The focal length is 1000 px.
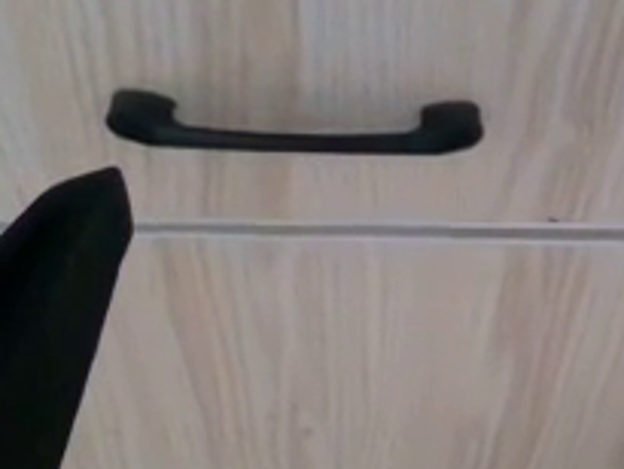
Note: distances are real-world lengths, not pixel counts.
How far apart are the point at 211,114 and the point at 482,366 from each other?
18.9cm

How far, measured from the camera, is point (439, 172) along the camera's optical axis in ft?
1.15

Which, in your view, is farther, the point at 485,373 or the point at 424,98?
the point at 485,373

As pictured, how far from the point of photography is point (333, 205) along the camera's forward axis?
368 mm

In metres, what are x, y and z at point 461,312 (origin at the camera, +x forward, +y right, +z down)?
(0.420, 0.064, 0.033)

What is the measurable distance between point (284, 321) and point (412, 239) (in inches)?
3.02

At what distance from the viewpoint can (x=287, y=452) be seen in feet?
1.74

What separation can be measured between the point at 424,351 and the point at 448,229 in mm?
88

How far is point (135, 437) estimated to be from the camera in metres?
0.53

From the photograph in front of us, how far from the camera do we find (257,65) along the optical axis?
1.042ft

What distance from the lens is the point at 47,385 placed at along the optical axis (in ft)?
0.35

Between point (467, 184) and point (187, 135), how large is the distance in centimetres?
9.9

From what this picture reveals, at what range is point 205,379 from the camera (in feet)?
1.55

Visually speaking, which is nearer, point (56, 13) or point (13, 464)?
point (13, 464)

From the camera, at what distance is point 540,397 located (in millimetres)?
476

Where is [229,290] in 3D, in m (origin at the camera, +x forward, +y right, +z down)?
(0.416, -0.031, 0.023)

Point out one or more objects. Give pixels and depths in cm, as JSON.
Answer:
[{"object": "cabinet doors", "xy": [388, 467], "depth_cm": 54.1}]

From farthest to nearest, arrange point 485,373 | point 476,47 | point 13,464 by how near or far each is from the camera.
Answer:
point 485,373, point 476,47, point 13,464
